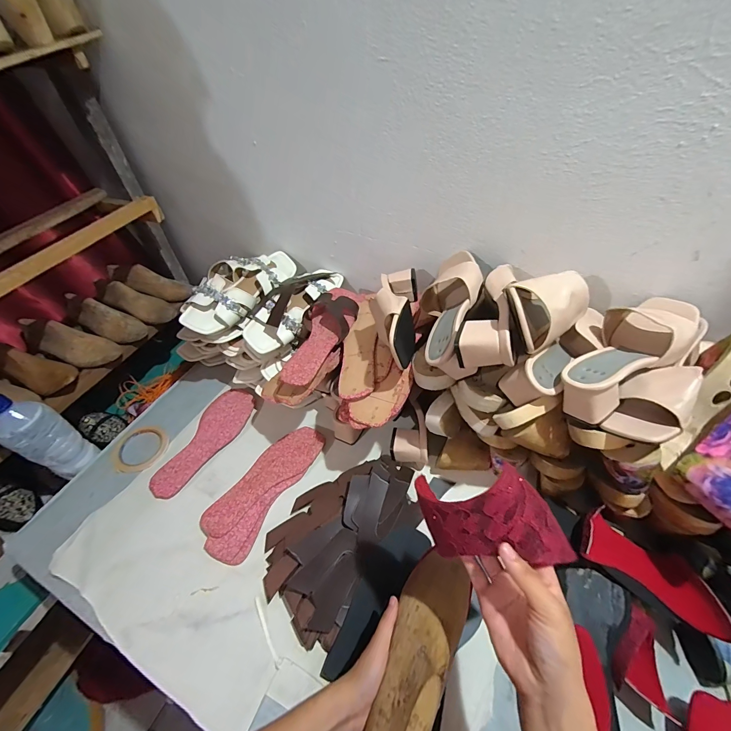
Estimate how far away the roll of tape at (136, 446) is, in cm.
68.3
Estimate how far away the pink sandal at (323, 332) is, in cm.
60.7
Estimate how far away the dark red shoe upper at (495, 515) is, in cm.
32.4
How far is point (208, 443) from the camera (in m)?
0.67
